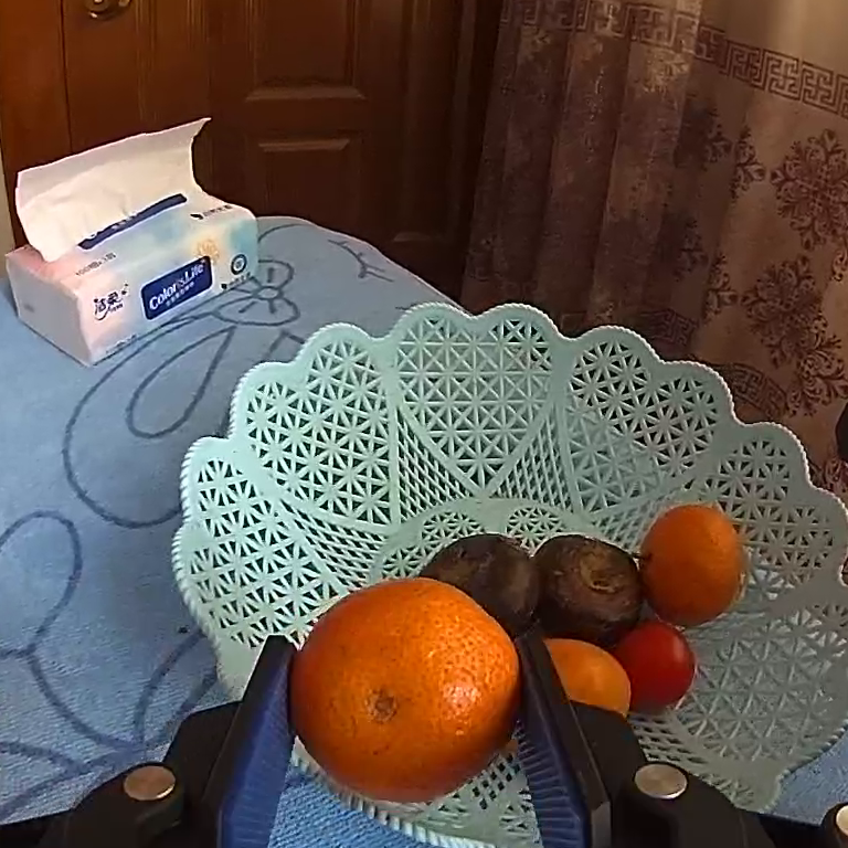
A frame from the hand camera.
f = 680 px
Input: Find the true width of the large orange located at (406, 690). Answer in centimetres.
Output: 3.7 centimeters
Input: If I'm looking through this camera, how far away is the large orange located at (406, 690), in centimetres?
Output: 9.9 centimeters
